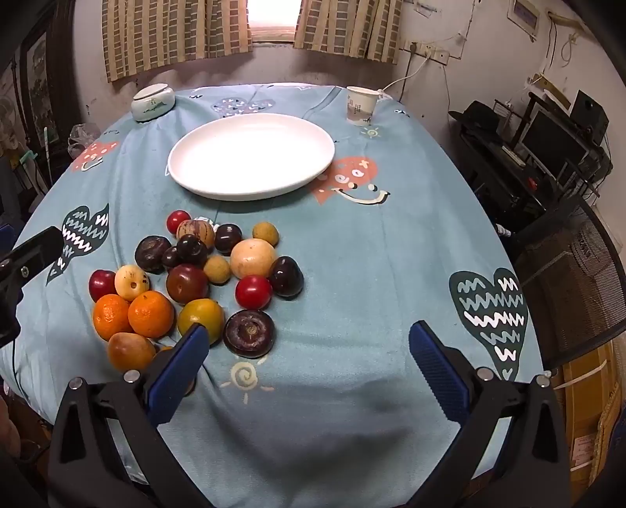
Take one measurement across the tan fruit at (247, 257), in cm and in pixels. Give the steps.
Real size: about 4.3 cm
Edge pixels: (230, 259), (275, 256)
Apparent size = sqrt((275 - 230)^2 + (259 - 256)^2) = 45 px
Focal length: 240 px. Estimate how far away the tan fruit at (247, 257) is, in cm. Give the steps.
Depth = focal length * real size / apparent size = 240 * 4.3 / 45 = 22.9 cm
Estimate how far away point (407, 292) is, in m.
0.232
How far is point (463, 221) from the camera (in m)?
0.305
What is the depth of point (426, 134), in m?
0.484
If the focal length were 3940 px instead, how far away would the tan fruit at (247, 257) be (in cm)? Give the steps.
Depth = focal length * real size / apparent size = 3940 * 4.3 / 45 = 376.5 cm
